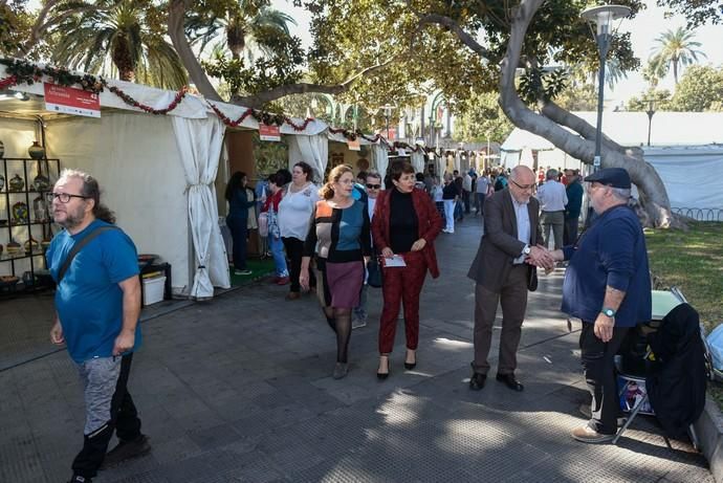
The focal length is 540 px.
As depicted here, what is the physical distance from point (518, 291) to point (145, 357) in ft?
11.6

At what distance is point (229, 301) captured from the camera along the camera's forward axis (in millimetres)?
7395

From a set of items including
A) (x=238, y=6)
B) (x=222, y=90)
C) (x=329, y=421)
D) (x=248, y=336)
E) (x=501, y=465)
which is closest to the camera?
(x=501, y=465)

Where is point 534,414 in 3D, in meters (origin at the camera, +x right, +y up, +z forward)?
(1.27, -1.26, 3.91)

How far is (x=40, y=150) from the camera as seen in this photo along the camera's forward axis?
25.6 ft

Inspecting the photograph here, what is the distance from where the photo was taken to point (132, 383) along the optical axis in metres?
4.51

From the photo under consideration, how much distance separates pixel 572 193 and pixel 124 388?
9543mm

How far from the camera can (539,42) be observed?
13023 mm

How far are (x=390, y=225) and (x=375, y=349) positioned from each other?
1.52 m

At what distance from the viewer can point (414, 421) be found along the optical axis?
3803 millimetres

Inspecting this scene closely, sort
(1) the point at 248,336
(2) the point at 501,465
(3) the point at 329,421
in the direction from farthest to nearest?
1. (1) the point at 248,336
2. (3) the point at 329,421
3. (2) the point at 501,465

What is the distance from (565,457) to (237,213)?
6.81 metres

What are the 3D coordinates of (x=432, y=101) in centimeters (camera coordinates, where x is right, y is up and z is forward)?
(305, 605, 2305)

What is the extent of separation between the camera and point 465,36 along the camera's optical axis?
12.9 m

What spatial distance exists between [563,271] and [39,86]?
847cm

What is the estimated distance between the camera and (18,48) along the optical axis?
36.4 feet

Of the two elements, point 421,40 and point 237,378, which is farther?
point 421,40

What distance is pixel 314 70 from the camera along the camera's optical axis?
15.2 m

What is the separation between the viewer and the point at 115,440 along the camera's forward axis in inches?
141

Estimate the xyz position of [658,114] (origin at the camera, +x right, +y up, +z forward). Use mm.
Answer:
(13885, 5926, 25016)

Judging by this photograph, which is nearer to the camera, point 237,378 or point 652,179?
point 237,378

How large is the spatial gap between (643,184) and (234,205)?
1084cm

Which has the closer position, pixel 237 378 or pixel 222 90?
pixel 237 378
